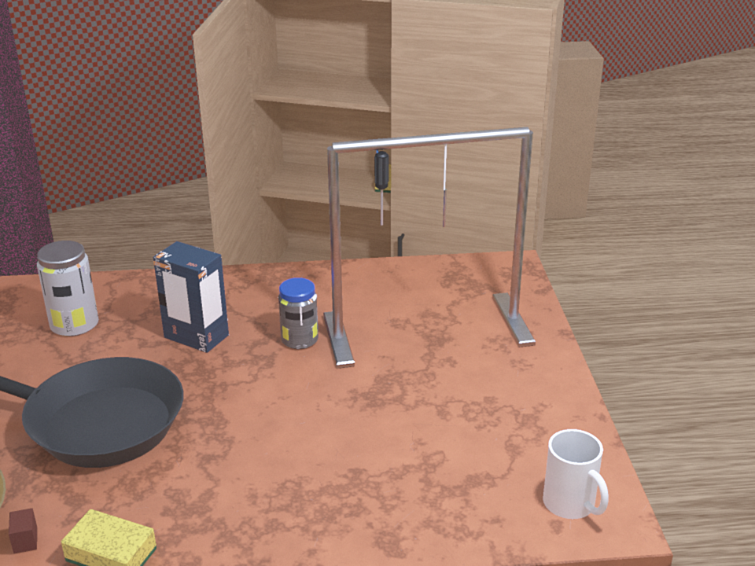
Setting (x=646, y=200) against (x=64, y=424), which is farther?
(x=646, y=200)

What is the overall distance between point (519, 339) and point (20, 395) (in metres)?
0.818

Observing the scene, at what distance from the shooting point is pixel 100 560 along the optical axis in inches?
51.40

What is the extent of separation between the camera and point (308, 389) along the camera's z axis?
165.2 cm

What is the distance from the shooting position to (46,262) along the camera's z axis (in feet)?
5.598

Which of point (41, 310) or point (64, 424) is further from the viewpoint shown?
point (41, 310)

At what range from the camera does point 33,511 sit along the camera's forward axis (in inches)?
54.07

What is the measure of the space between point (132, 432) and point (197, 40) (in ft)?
2.533

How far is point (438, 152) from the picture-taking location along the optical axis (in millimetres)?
2252

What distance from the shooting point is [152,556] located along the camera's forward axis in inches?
53.00

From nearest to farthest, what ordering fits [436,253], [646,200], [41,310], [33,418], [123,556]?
[123,556], [33,418], [41,310], [436,253], [646,200]

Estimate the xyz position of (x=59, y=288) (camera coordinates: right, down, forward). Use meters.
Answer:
(-0.538, 0.009, 1.725)

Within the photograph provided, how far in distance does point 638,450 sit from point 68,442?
170.4 centimetres

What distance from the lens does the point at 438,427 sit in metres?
1.569

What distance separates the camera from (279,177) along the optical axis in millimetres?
2504

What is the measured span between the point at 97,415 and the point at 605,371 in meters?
1.852

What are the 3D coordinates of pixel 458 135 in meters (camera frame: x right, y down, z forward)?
(0.128, -0.231, 1.602)
